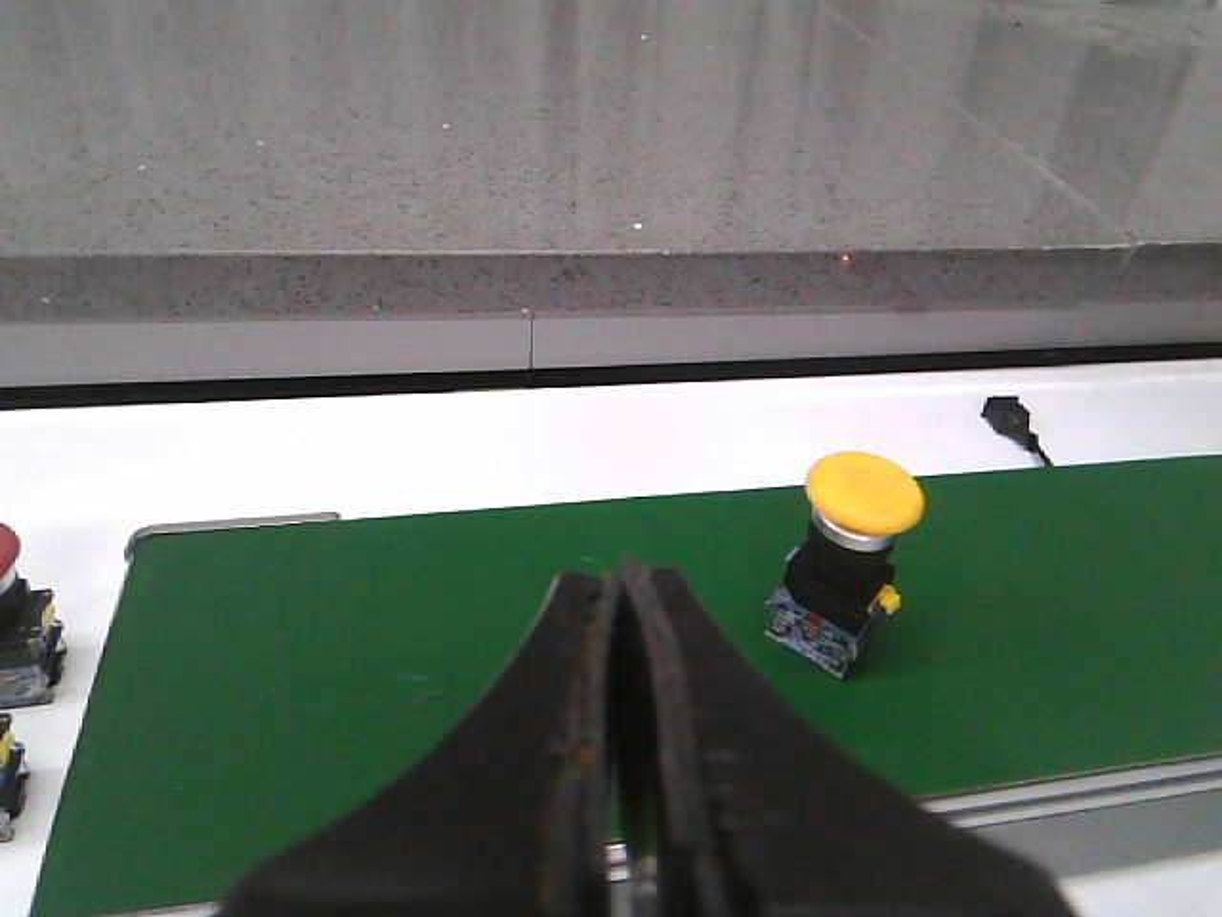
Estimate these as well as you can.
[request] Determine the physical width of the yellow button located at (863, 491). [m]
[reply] 0.038 meters
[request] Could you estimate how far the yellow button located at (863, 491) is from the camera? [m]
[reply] 0.317 meters
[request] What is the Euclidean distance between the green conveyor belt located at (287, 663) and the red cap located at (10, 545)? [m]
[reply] 0.122 meters
